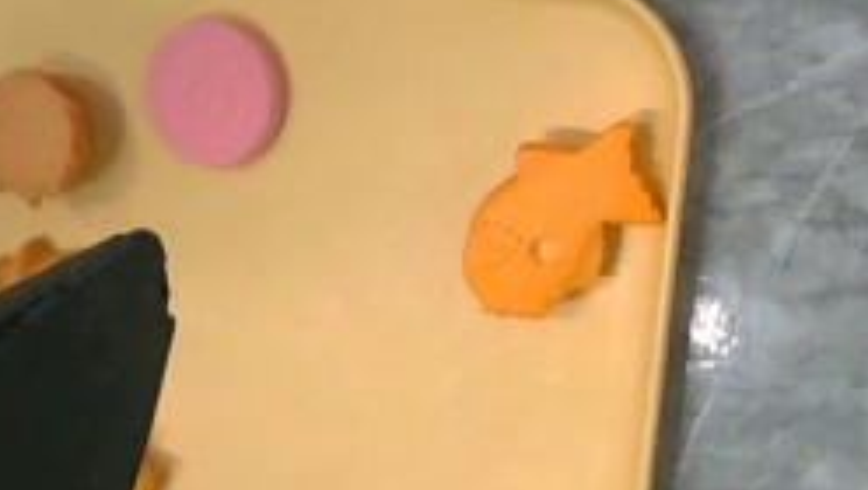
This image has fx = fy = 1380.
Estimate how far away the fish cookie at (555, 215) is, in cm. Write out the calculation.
True size ≈ 5.7 cm
Opposite edges: (467, 282), (635, 156)
Apparent size = √((635 - 467)² + (282 - 156)²) = 210 px
Depth = focal length · true size / apparent size = 1380 · 5.7 / 210 = 37.5 cm
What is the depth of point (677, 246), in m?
0.359
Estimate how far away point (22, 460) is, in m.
0.114
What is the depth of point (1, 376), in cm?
11.0
